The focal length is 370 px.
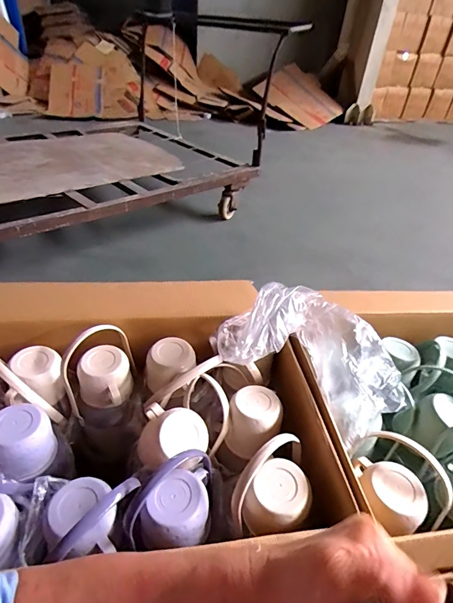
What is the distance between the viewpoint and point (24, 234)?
1.406 m

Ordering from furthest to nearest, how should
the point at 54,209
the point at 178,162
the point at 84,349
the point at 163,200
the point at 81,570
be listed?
the point at 178,162, the point at 163,200, the point at 54,209, the point at 84,349, the point at 81,570

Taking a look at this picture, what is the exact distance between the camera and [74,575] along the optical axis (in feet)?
0.875

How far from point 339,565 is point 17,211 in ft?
5.199

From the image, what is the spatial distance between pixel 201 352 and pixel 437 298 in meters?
0.662

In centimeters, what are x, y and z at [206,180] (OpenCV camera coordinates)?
(-10.1, -60.7, 186.5)

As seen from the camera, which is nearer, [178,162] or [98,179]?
[98,179]

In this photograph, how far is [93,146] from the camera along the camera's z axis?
2101 millimetres

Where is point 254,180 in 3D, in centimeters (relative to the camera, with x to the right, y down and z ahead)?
(15.7, -67.0, 206.0)

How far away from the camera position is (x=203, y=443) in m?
0.594

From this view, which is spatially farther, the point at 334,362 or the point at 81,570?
the point at 334,362

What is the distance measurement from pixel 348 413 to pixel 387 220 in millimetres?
1990

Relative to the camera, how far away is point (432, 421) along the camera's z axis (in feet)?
2.175

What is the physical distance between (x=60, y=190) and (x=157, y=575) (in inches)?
69.86

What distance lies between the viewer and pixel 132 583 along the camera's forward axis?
0.252m

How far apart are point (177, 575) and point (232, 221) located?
1962 mm

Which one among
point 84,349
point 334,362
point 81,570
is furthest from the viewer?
point 84,349

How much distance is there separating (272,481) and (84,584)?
332mm

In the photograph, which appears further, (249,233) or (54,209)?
(249,233)

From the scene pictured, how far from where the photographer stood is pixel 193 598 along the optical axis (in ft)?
0.778

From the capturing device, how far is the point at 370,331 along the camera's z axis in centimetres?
65.0

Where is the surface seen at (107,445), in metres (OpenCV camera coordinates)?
(-0.240, 0.292, 0.755)

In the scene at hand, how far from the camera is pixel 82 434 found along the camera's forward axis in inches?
29.48
